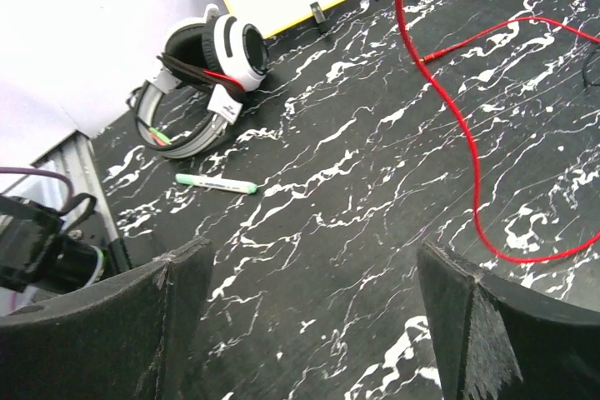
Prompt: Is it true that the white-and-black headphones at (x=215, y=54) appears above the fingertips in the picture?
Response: yes

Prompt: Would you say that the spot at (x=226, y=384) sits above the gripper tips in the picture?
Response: no

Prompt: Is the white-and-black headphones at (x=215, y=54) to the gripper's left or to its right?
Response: left

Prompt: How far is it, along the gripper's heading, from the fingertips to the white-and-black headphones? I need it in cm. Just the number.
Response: 34.8

